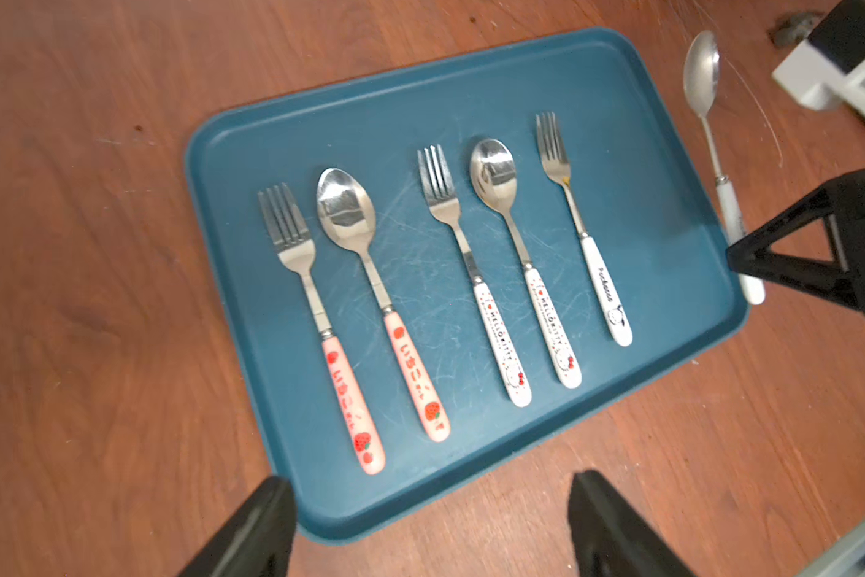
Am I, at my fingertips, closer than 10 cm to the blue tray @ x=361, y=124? nope
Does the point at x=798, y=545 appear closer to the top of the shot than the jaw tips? nope
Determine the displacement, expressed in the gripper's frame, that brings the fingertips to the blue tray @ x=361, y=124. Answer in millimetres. left: 56, then up: 26, then forward: 251
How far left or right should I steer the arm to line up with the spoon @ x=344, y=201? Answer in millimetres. left: 61
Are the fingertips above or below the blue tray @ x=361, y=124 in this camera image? below
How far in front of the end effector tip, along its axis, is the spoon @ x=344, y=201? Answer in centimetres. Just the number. 19.5
